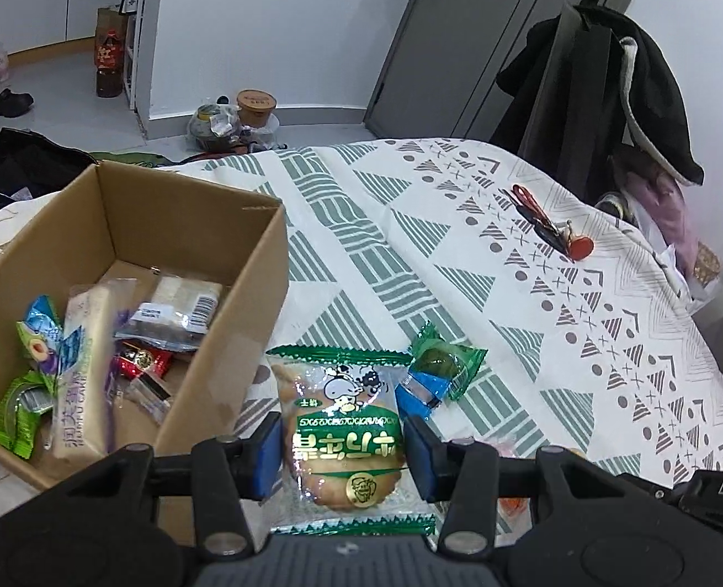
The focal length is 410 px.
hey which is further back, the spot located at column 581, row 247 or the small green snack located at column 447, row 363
The spot located at column 581, row 247
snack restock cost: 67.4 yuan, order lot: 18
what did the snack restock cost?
The snack restock cost 67.4 yuan.
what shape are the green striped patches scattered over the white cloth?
mostly triangles
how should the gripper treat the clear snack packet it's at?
grip lightly, don't crush it
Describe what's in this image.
A black two-finger gripper is at a clear and green snack packet over a patterned white cloth, with an open cardboard box of other wrapped snacks on the left.
